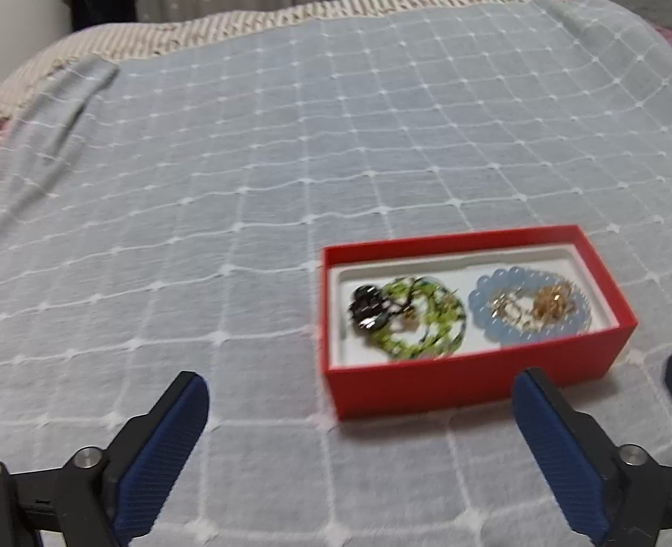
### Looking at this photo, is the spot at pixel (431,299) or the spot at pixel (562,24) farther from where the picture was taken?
The spot at pixel (562,24).

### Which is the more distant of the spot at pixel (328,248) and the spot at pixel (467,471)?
The spot at pixel (328,248).

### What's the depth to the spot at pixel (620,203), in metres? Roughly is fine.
Roughly 0.34 m.

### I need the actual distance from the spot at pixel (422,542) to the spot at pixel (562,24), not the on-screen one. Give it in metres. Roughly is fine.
Roughly 0.90 m.

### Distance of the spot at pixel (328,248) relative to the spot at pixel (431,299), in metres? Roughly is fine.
Roughly 0.07 m.

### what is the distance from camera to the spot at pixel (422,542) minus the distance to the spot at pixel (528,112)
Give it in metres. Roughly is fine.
Roughly -0.37 m.

